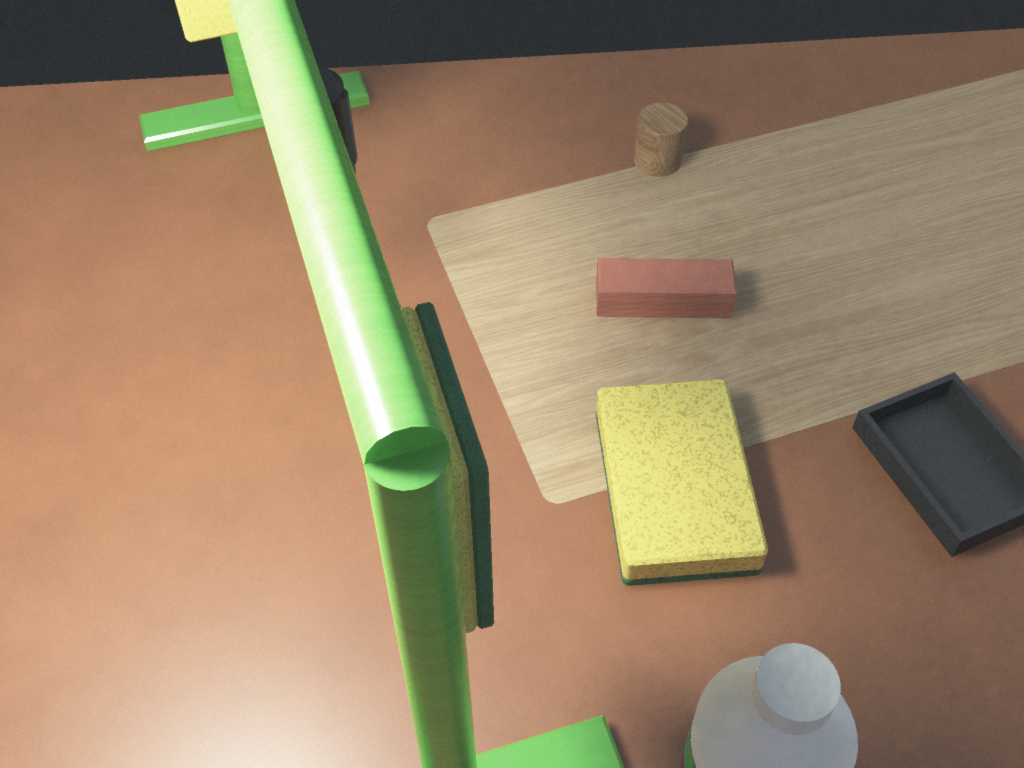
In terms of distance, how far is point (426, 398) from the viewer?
32.8 cm

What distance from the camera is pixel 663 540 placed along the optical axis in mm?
615

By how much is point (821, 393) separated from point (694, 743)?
0.291 metres

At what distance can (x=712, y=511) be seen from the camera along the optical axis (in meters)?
0.625

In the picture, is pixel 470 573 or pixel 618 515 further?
pixel 618 515

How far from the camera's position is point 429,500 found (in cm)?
32.6

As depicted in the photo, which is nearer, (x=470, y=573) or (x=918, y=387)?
(x=470, y=573)

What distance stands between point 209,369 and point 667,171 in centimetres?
33.3

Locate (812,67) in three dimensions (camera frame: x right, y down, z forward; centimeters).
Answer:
(22.4, -23.6, 88.7)

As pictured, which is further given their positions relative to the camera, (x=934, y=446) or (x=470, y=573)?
(x=934, y=446)

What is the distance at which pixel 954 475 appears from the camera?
664 mm

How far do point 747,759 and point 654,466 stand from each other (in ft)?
0.720

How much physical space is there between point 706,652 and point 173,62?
5.771ft

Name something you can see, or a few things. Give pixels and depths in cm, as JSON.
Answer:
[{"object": "bottle", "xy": [773, 715], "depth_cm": 42.6}, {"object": "sponge", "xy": [678, 483], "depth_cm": 63.6}]

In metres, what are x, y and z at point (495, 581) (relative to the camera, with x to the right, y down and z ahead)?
(-0.009, 0.105, 0.630)

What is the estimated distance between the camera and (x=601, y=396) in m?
0.672

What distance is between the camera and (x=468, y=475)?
35.3cm

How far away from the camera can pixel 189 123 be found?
835 millimetres
